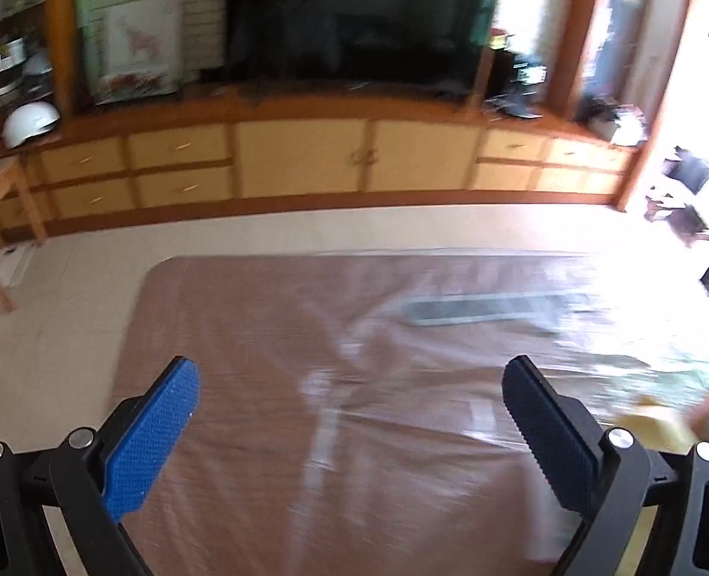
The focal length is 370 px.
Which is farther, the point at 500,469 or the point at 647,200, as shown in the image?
the point at 647,200

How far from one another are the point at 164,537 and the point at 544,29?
269.5 cm

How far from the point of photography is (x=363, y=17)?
125.7 centimetres

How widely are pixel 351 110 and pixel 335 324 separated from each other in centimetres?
138.5

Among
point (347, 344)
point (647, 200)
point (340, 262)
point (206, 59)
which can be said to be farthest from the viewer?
point (647, 200)

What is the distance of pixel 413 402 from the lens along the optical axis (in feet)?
0.797

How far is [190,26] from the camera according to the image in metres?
1.322

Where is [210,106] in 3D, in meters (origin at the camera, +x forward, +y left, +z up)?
(1.327, 0.614, 0.761)

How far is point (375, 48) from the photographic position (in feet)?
4.521

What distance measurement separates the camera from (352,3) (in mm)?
1198

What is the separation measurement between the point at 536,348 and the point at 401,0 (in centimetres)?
160.3

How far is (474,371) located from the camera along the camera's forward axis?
265 millimetres

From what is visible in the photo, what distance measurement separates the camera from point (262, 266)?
1.031 ft

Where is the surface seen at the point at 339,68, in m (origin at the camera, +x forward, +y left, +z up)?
(1.417, 0.064, 0.973)

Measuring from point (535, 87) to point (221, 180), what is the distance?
1.702 m

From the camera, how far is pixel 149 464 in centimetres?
7.5

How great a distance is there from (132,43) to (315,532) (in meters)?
2.022

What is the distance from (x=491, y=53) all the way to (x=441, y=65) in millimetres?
328

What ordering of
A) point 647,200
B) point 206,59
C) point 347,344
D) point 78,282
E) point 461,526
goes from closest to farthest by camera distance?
point 461,526
point 347,344
point 78,282
point 206,59
point 647,200

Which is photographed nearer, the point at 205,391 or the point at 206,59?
the point at 205,391

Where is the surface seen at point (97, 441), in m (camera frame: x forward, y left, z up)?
(0.063, 0.058, -0.037)

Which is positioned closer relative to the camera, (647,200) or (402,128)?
(402,128)

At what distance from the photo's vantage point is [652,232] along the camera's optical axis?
6.912 ft
